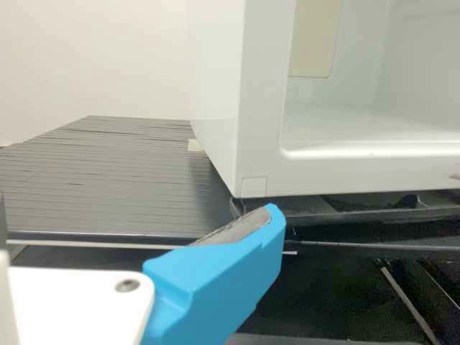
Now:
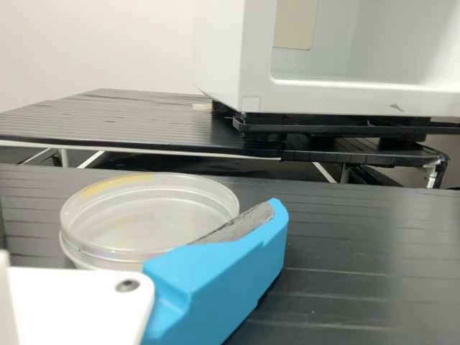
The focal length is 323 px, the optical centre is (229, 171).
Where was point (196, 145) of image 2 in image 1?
[182, 234]
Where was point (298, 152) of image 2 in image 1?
[320, 245]
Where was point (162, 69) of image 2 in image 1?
[158, 91]
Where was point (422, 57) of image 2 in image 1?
out of view
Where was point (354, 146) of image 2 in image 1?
[392, 230]
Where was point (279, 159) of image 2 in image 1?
[295, 253]
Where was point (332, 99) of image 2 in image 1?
[365, 176]
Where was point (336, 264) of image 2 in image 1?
out of view
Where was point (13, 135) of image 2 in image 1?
out of view
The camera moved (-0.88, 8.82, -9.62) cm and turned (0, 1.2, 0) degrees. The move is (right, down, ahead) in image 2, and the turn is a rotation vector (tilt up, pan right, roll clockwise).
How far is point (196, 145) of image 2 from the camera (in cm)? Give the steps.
Match in image 1: (182, 234)
Lens distortion: small
Corrected for the turn = (182, 234) rotated by (0, -1.2, 0) degrees = (175, 234)
Shift in y = 234 - 145 = 89 px
Pixels from centre = 234 - 171 = 63 px
Depth = (focal length * move down - pixels from centre * move ahead) / shift = (323 * 8.82 - 63 * (-9.62)) / 89 = (2848.86 - (-606.06)) / 89 = 3454.92 / 89 = 38.8 cm
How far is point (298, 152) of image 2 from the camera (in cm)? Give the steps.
Match in image 1: (320, 245)
Lens distortion: small
Corrected for the turn = (320, 245) rotated by (0, -1.2, 0) degrees = (313, 245)
Shift in y = 245 - 152 = 93 px
Pixels from centre = 245 - 171 = 74 px
Depth = (focal length * move down - pixels from centre * move ahead) / shift = (323 * 8.82 - 74 * (-9.62)) / 93 = (2848.86 - (-711.88)) / 93 = 3560.74 / 93 = 38.3 cm
